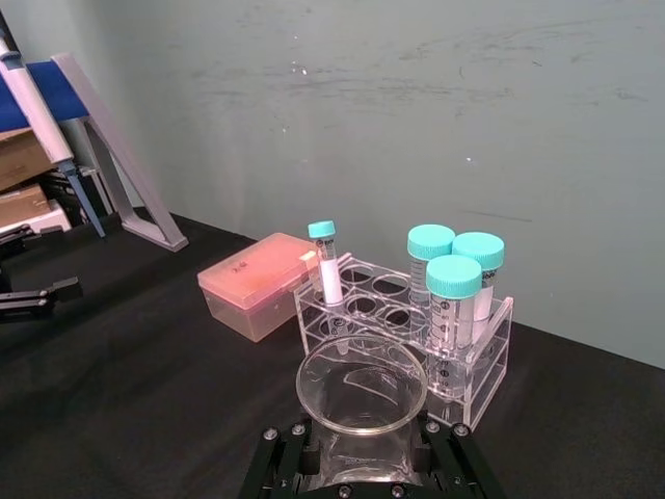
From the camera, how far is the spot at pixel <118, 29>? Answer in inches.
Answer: 42.7 inches
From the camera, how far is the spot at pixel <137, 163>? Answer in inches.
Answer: 22.0 inches
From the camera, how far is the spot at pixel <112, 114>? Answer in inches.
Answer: 52.5 inches
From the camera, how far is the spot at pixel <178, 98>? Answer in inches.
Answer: 41.5 inches
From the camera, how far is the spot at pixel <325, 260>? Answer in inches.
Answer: 13.3 inches
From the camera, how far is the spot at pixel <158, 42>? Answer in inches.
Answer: 39.4 inches
